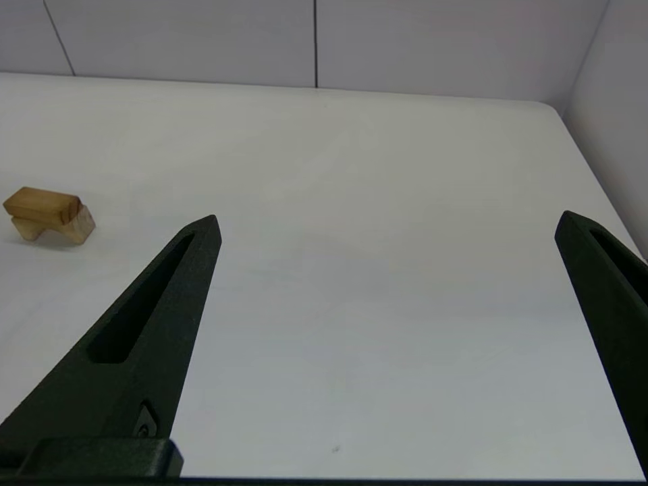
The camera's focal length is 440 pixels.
Is the rectangular block @ (41, 204) less than 800 mm out from the lens?

yes

depth check: point (345, 306) vs point (9, 65), which is farther
Use a full sentence.

Given point (345, 306) and point (9, 65), the farther one from the lens is point (9, 65).

Could you estimate how far the arch @ (76, 230) is from the camera? Use a full sentence.

The camera sees the arch @ (76, 230) at a depth of 432 mm.

How far away does point (468, 109) sit from the point where this was shot? Use a full sentence.

From where the picture was taken, point (468, 109) is about 660 mm away.

From where this photo was taken, how far away is point (483, 281)? Use a full sentence.

The picture puts point (483, 281) at a depth of 401 mm.

Distance of point (127, 47) from camera < 1200 mm?

yes

